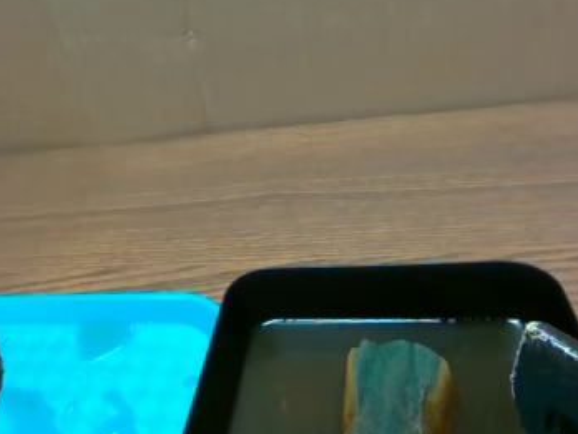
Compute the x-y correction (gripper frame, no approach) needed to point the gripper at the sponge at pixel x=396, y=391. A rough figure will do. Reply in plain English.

The gripper should go 0.07 m right and 0.14 m down.

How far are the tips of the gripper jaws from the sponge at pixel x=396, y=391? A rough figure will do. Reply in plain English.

Looks like 0.19 m.

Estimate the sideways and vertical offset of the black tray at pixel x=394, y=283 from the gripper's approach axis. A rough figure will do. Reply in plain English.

Move 0.08 m right and 0.13 m down.

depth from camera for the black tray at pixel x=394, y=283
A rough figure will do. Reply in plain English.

It's about 0.32 m away.

